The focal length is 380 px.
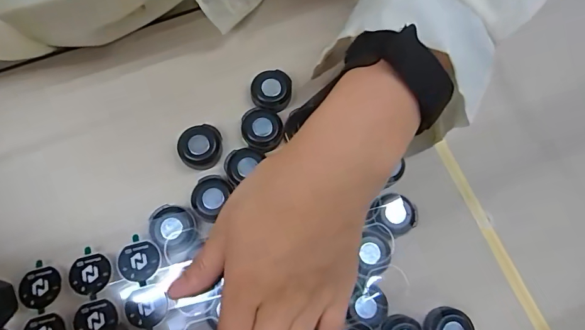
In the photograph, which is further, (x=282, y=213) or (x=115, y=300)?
(x=115, y=300)

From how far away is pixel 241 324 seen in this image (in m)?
0.203

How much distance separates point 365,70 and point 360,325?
0.154 metres

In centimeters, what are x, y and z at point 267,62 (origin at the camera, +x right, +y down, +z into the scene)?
(-1.9, -7.7, 28.4)

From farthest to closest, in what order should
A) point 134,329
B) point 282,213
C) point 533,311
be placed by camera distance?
point 533,311 → point 134,329 → point 282,213

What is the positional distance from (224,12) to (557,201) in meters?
0.656

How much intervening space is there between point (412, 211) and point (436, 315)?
2.57 inches

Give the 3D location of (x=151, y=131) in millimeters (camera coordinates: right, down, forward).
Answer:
(-104, -24, 281)

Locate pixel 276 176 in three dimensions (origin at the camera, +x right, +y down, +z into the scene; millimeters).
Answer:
(-8, 6, 193)

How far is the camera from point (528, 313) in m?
0.254

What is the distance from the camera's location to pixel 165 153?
28.2 cm

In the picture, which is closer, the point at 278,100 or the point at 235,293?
the point at 235,293

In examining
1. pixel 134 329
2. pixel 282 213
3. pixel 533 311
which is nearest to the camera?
pixel 282 213

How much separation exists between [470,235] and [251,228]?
0.168 m

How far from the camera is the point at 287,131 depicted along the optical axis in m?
0.268

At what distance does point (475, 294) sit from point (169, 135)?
0.816 ft

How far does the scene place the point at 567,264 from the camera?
25.05 inches

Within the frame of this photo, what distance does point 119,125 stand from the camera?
27.8 centimetres

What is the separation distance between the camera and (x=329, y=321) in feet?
0.704

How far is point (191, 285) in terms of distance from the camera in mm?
217

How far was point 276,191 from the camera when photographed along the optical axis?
0.192m

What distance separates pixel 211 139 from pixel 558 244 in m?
0.654

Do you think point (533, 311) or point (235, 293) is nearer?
point (235, 293)
